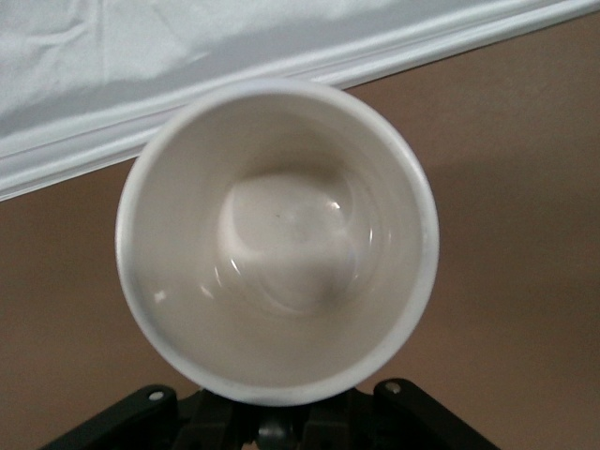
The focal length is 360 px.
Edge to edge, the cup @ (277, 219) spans 9.2 cm.
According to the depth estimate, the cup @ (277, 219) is 18.5 cm from the camera.
